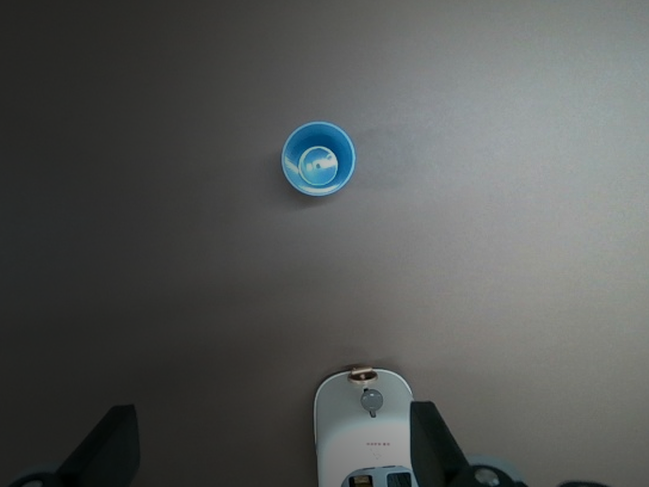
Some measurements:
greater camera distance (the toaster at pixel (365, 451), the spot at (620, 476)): The spot at (620, 476).
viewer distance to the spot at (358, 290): 25.2 inches.
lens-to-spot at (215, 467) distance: 26.2 inches.
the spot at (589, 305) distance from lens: 25.3 inches.
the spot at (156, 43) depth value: 23.9 inches.
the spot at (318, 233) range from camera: 24.9 inches.
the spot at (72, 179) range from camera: 24.6 inches.
